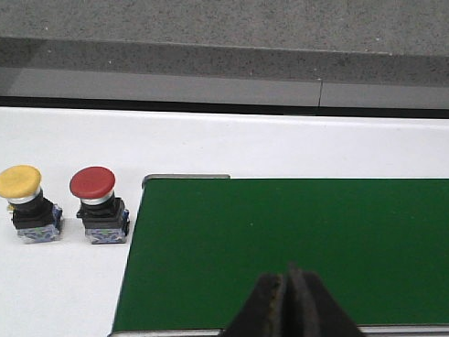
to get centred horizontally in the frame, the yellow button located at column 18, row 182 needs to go right.
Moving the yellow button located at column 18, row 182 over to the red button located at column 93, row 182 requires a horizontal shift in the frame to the right.
